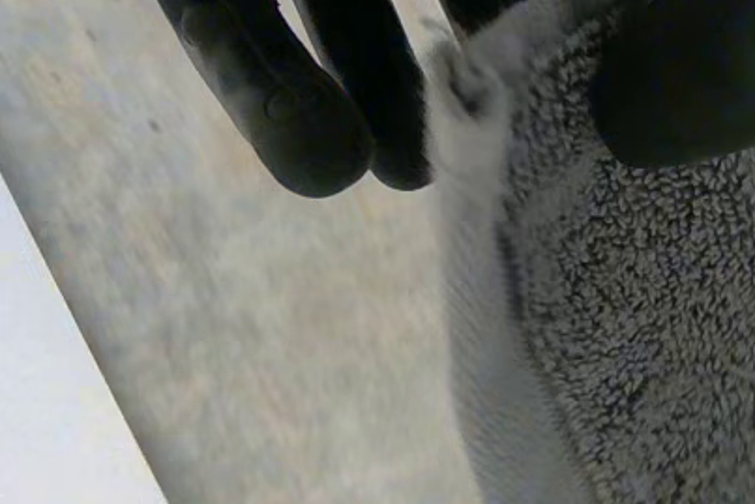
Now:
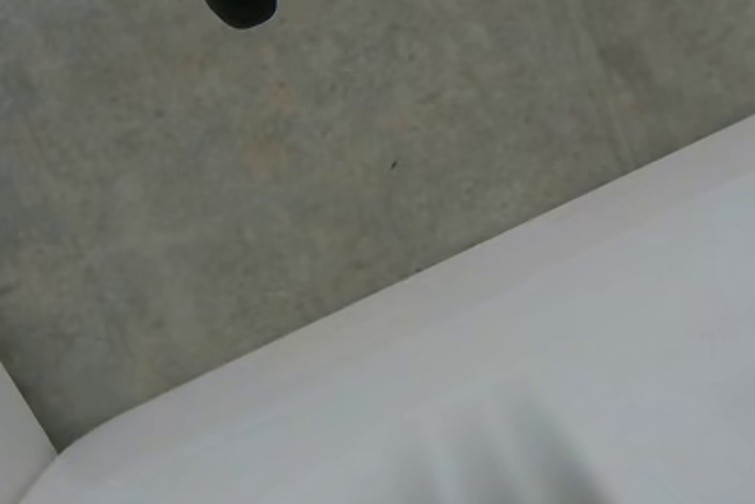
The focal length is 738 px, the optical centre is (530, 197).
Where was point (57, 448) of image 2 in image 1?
out of view
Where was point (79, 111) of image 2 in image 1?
[300, 349]
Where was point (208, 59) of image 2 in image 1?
[417, 285]
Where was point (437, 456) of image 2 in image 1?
out of view
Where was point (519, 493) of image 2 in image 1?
out of view
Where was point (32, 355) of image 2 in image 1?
out of view
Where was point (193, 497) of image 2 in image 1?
out of view
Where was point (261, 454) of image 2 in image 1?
out of view
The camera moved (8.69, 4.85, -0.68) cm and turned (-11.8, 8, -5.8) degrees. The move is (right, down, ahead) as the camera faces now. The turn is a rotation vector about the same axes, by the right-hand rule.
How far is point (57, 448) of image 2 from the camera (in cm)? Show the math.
In image 1: out of view, so can't triangulate
Depth by eye ≈ 62.4 cm
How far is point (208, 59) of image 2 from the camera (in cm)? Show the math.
In image 1: (417, 285)
Lens distortion: small
Without the rotation = (417, 285) rotated by (11.8, -8, 5.8) degrees = (308, 115)
Disparity in x = 308 − 208 = 100 px
Pixels from centre = 308 − 530 = -222 px
Depth = (focal length × move right − pixels from centre × move ahead) ÷ disparity = (738 × 8.69 − (-222) × (-0.68)) ÷ 100 = (6413.22 − 150.96) ÷ 100 = 6262.26 ÷ 100 = 62.6 cm
